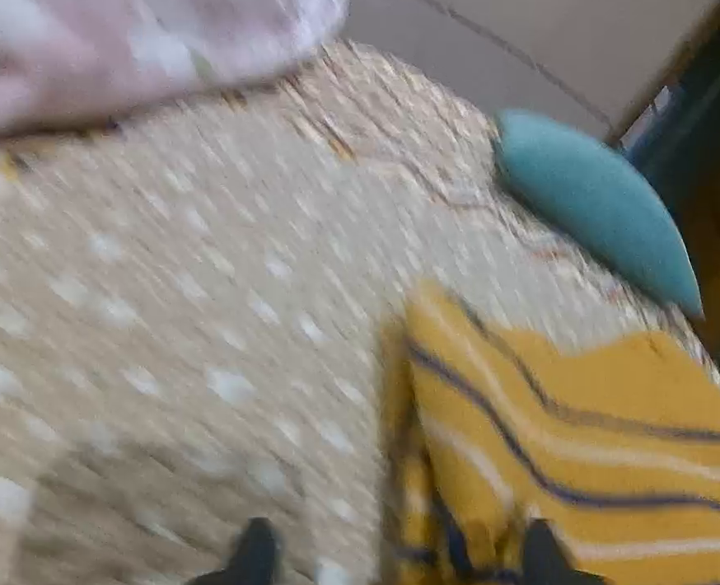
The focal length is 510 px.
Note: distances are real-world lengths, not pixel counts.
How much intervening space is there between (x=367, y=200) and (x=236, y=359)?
24.6cm

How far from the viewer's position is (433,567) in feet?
0.497

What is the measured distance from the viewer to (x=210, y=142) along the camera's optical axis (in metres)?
0.382

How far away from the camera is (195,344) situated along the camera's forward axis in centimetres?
21.0

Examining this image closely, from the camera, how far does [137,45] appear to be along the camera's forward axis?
1.069 feet

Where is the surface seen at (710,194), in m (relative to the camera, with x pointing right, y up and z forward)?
(2.174, 0.739, 2.633)

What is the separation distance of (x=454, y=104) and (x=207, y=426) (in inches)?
45.40

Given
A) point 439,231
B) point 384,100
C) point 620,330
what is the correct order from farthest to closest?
point 384,100 > point 620,330 > point 439,231

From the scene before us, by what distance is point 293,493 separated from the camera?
177mm

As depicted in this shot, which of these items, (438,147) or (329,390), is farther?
(438,147)

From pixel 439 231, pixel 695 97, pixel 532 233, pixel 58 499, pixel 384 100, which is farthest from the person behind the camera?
pixel 695 97

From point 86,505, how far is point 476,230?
0.459 meters

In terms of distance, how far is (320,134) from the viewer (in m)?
0.544

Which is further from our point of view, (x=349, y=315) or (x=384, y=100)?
(x=384, y=100)

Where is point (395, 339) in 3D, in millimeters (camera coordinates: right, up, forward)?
(20, -27, 284)

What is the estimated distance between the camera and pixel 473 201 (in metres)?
0.629

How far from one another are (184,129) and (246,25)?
0.584 feet

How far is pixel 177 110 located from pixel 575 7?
6.268 ft

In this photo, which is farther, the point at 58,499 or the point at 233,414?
the point at 233,414

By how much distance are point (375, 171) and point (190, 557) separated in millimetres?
435

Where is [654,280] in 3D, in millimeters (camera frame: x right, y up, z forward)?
(473, 38, 726)

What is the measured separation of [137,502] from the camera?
0.143 meters

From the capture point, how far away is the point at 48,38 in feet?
0.786
